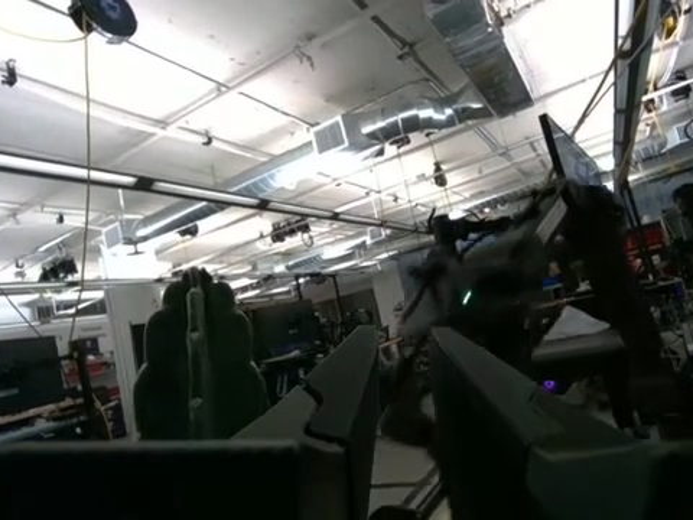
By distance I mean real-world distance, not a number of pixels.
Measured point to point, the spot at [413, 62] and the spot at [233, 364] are 364 centimetres apart.
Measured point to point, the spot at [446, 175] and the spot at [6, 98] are 414 centimetres apart.
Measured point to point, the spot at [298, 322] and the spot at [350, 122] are 217 centimetres apart.
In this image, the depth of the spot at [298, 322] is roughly 493 centimetres.
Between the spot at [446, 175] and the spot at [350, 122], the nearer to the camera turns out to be the spot at [350, 122].
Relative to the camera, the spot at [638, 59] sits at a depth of 304 centimetres.
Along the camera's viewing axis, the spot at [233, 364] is 25 centimetres out.
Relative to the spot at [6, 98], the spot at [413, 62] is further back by 52 centimetres.
